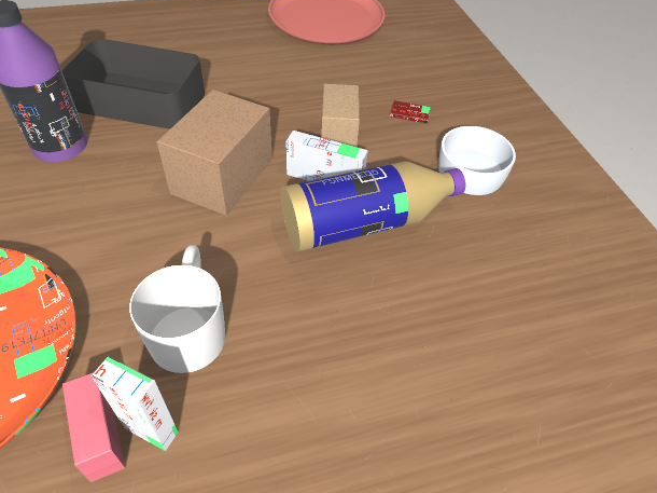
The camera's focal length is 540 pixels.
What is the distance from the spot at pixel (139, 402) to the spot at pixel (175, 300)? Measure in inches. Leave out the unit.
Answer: 6.1
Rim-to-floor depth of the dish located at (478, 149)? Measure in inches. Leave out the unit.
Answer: 1.3
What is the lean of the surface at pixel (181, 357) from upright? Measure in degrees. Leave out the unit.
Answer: 3
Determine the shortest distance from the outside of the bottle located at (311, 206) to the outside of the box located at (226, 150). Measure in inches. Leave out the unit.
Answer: 2.2
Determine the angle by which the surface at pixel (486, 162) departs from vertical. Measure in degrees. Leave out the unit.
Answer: 89
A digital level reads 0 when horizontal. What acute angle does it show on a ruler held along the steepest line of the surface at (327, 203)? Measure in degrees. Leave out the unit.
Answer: 29
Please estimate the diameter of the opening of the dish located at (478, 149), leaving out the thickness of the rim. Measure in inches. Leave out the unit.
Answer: 3.3
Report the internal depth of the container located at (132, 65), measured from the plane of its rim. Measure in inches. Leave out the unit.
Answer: 2.0
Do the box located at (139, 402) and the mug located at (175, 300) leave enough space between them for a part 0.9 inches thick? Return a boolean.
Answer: True
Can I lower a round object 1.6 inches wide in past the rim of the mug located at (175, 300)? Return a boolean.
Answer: True
